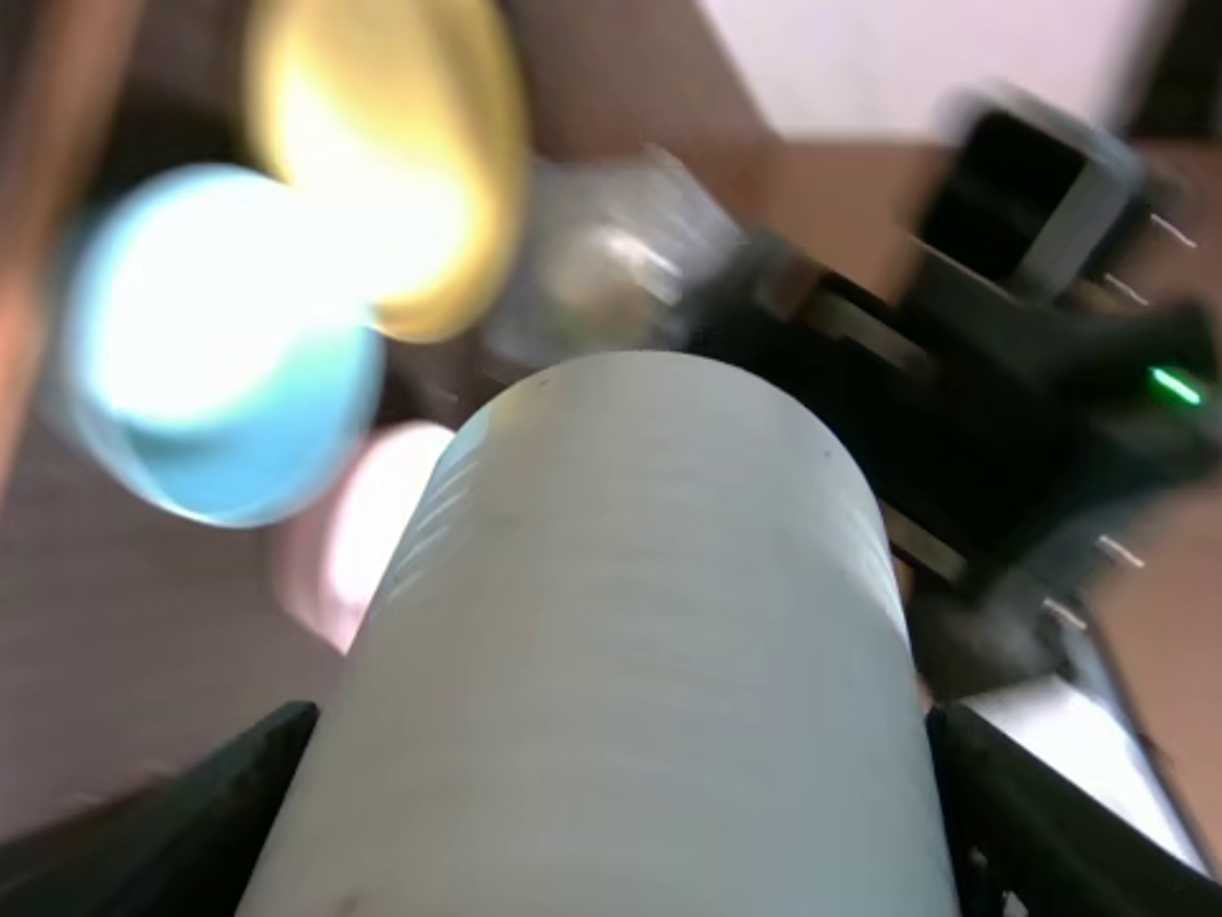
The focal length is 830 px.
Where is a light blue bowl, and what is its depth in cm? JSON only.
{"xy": [212, 373], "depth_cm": 32.3}
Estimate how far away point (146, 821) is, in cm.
6.9
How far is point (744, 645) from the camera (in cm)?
7.3
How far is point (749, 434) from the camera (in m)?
0.097
